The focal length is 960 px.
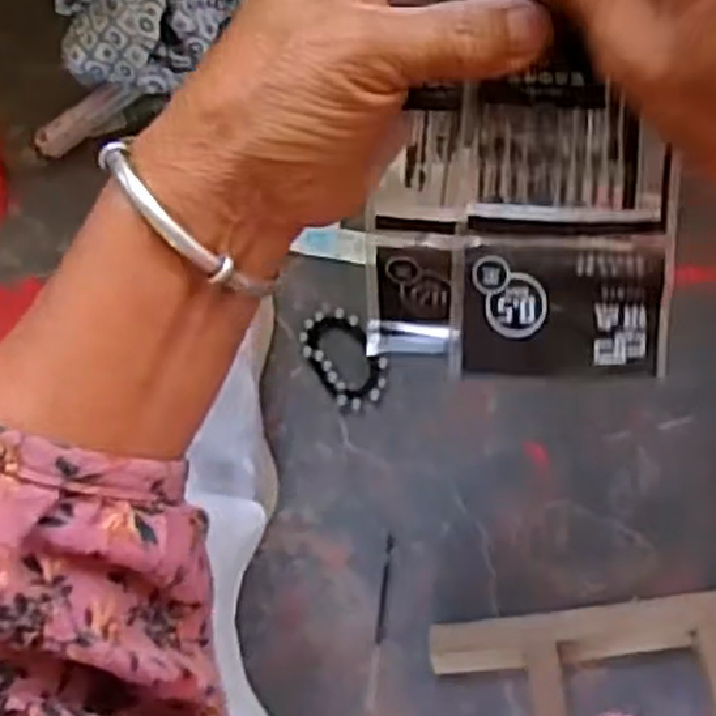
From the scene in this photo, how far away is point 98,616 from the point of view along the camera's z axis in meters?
0.285

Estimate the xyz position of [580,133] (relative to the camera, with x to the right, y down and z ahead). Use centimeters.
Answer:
(6.4, -6.5, 26.8)

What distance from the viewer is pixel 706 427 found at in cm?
72.4

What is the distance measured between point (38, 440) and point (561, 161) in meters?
0.159

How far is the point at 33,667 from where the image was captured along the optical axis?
0.284m

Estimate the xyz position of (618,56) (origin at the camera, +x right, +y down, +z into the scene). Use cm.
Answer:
(6.3, -7.3, 22.3)

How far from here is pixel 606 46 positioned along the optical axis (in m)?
0.223

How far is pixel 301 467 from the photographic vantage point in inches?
31.26

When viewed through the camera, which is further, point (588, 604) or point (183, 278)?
point (588, 604)

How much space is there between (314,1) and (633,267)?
122 millimetres

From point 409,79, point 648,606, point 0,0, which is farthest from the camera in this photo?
point 0,0

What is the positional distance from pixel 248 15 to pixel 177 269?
0.235 feet

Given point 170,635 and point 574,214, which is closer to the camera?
point 574,214

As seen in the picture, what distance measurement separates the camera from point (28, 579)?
26.2 cm

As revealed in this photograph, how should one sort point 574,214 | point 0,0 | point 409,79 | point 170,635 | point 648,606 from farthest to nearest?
1. point 0,0
2. point 648,606
3. point 170,635
4. point 574,214
5. point 409,79

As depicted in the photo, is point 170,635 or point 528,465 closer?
point 170,635

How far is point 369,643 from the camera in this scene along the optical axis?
78.5cm

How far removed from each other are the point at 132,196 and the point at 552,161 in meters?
0.117

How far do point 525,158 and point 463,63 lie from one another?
39 mm

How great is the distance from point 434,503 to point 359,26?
58.4 centimetres

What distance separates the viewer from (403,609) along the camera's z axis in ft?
2.587

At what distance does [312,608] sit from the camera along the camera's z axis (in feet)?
2.608

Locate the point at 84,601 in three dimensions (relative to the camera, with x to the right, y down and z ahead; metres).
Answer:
(-0.071, 0.063, 0.281)
